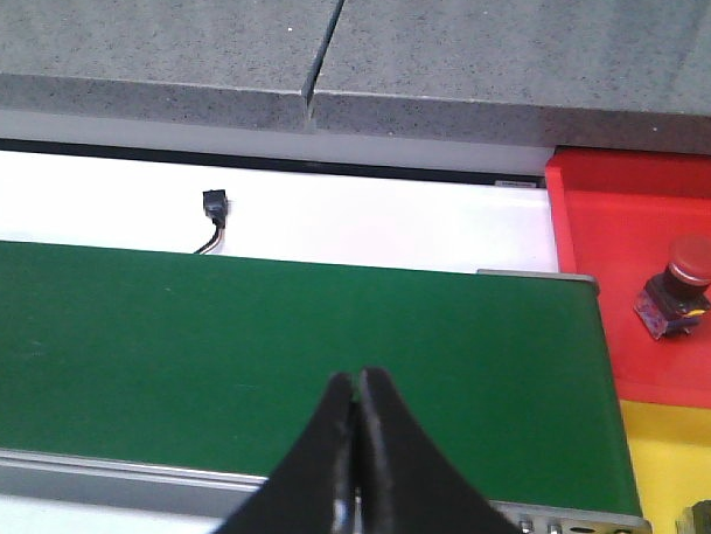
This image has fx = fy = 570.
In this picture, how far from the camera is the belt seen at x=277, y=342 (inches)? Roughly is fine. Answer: About 14 in
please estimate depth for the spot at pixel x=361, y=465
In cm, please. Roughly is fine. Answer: About 9 cm
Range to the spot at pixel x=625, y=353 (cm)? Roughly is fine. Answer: About 42 cm
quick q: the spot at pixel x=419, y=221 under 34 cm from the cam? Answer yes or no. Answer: No
